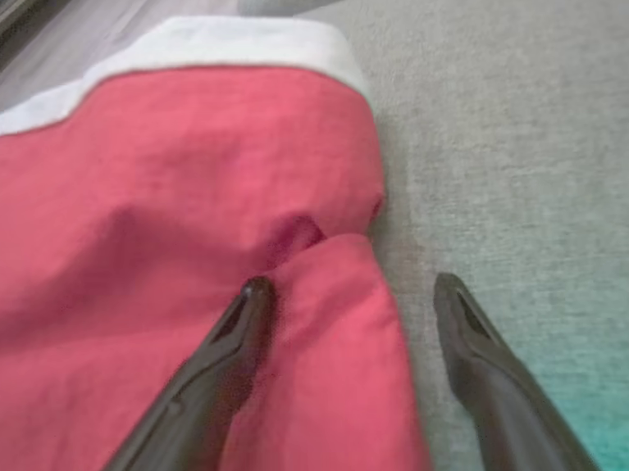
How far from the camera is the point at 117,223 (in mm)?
99

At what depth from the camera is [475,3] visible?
180 millimetres

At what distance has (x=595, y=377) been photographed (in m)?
0.074

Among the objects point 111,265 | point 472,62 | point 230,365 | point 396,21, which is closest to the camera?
point 230,365

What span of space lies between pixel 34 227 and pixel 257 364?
0.072 meters

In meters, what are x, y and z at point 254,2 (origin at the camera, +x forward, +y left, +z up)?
(0.432, 0.061, 0.240)

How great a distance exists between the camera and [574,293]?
3.33 inches

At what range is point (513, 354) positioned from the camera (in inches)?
2.97

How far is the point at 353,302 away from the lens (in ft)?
0.299

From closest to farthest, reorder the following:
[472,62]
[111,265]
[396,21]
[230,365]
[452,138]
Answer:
[230,365], [111,265], [452,138], [472,62], [396,21]

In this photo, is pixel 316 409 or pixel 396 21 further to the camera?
pixel 396 21

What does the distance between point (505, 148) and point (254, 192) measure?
73 millimetres

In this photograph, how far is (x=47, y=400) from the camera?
3.70 inches

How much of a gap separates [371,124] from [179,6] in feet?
5.707

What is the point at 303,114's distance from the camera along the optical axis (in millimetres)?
108

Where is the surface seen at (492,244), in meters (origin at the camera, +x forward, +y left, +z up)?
(0.099, -0.045, -0.002)

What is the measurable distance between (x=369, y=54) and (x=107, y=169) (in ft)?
0.401

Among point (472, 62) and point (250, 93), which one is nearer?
point (250, 93)

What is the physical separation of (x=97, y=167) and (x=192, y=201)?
3.0 cm

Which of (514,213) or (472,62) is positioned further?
(472,62)

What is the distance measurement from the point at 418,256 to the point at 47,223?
97mm

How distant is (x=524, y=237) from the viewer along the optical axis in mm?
97

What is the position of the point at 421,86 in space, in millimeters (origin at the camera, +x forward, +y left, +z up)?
(148, -39, 55)
